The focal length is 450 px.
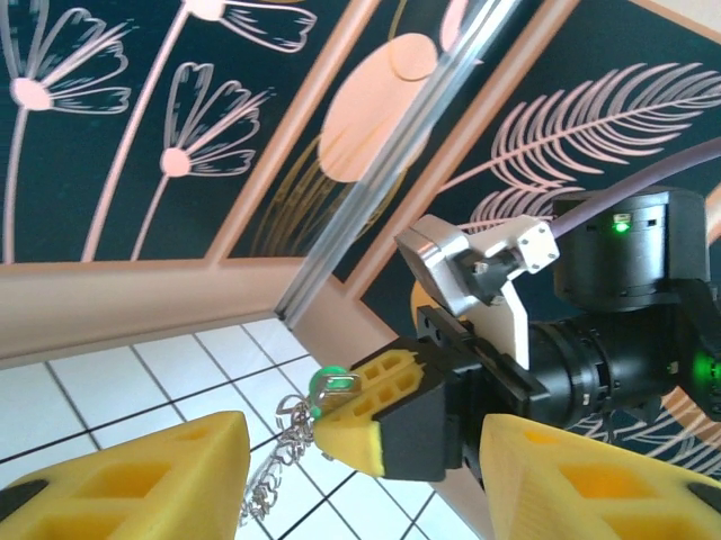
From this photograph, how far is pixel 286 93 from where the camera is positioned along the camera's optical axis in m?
0.521

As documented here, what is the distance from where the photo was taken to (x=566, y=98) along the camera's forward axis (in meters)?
0.658

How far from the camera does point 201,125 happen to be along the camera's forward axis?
1.519 feet

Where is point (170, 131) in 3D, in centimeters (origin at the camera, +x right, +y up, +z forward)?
(-18.6, 14.1, 44.0)

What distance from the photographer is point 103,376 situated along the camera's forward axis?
507 millimetres

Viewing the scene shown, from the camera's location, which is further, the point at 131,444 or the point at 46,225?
the point at 46,225

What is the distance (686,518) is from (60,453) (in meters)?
0.498

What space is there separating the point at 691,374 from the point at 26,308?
1.817 ft

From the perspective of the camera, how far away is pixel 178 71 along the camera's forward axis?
0.404m

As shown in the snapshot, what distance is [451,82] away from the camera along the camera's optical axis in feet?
2.350

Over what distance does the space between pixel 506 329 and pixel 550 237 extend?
0.163 feet

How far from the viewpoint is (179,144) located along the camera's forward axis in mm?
459

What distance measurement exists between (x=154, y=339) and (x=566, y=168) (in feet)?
2.098

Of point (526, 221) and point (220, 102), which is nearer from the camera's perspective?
point (526, 221)

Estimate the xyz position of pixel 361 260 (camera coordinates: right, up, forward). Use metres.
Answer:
(0.005, 0.022, 0.832)

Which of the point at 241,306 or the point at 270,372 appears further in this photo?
the point at 241,306

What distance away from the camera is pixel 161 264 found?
1.839 ft

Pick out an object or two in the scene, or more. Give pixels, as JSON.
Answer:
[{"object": "keyring", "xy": [277, 473]}]
